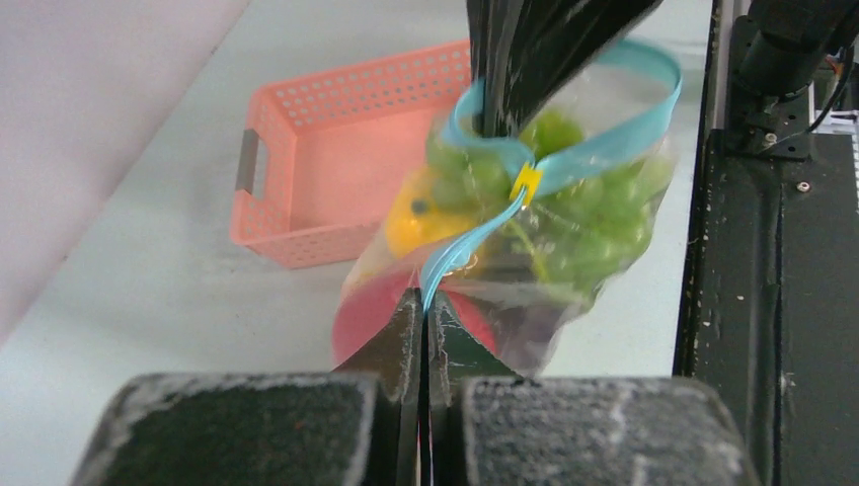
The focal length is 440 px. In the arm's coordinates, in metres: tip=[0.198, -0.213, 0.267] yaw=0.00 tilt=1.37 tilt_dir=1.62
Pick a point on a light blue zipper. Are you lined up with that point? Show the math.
Light blue zipper: pixel (610, 149)
Spot straight below the gripper: (493, 405)
Error right in the picture ≈ 0.074 m
Error up in the picture ≈ 0.066 m
Picture right, in the arm's axes = (cos(yaw), sin(yaw)) = (cos(0.00), sin(0.00)) = (1.000, 0.000)
Picture up, in the arm's axes = (-sin(yaw), cos(yaw)) = (0.000, 1.000)
Move = error right × picture right + error up × picture up = 0.074 × (1.000, 0.000) + 0.066 × (0.000, 1.000) = (0.074, 0.066) m
Goal = tip + move = (0.198, -0.213) + (0.074, 0.066) = (0.272, -0.147) m
Distance to move = √(0.074² + 0.066²) = 0.099 m
Lined up (within 0.02 m)? 0.099 ≥ 0.02, so no
